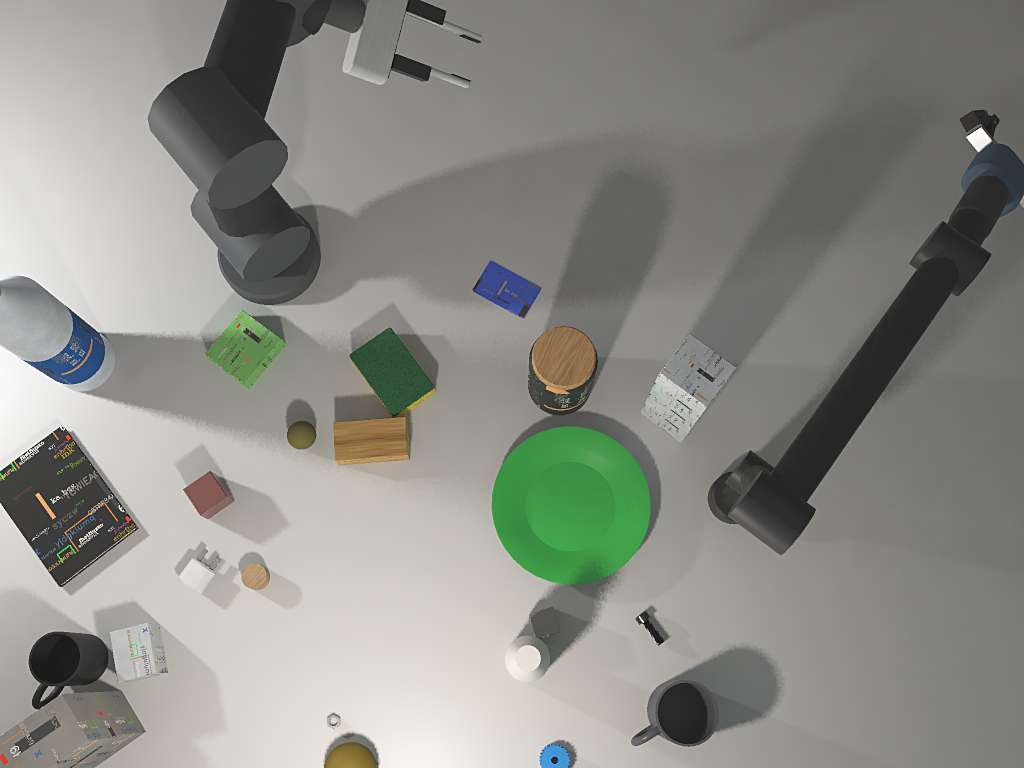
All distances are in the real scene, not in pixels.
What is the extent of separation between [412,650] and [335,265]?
1.822 feet

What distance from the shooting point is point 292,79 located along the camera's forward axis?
1683mm

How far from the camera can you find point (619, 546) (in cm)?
149.2

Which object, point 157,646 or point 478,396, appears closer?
point 157,646

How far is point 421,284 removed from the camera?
1.600 m

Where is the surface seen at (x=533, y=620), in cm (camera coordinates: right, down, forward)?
(2.8, 30.8, 144.9)

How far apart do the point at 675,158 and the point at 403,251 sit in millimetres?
426

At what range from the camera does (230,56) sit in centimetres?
128.1

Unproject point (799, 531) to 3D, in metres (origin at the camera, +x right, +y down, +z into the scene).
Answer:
(0.245, 0.126, 0.947)

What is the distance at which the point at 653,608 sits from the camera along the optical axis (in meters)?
1.485

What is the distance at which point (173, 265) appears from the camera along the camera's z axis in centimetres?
160.9

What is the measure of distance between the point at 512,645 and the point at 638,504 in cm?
27.4

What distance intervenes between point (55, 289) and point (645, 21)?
0.965 meters

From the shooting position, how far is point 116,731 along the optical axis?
1.350 meters

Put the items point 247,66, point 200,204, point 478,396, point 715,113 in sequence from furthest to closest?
point 715,113, point 478,396, point 200,204, point 247,66

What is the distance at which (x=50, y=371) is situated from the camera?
1.457 metres
